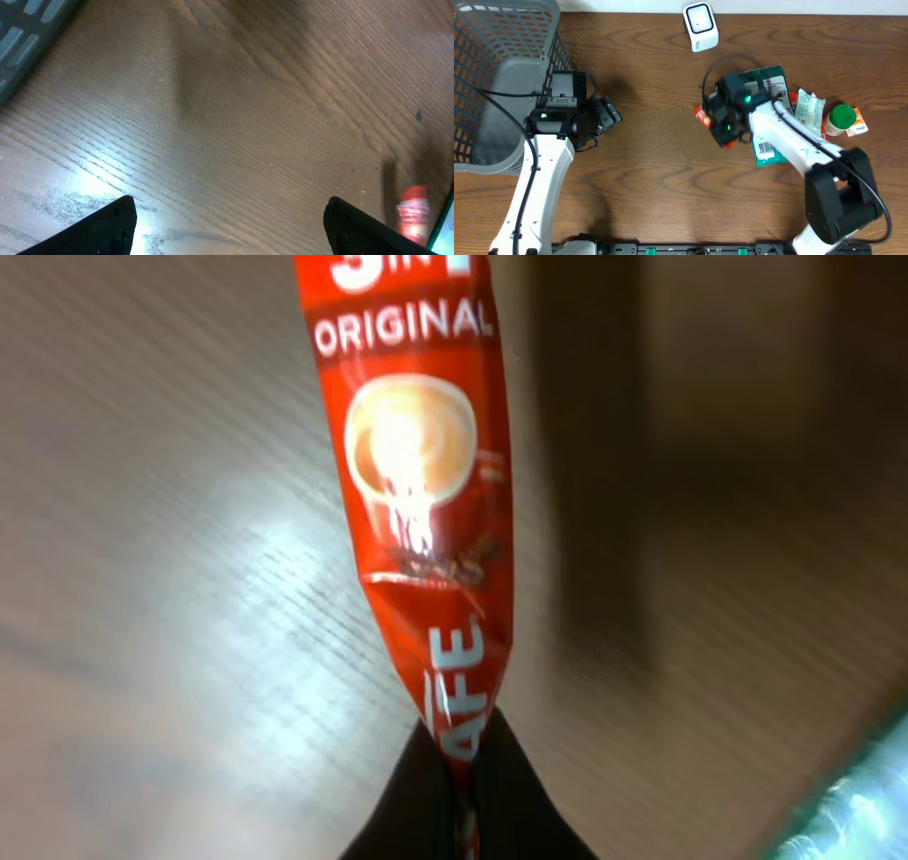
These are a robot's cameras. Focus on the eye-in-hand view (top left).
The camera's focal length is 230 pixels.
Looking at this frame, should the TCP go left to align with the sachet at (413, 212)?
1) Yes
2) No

2

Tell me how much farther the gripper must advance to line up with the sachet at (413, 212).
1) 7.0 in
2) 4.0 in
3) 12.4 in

1

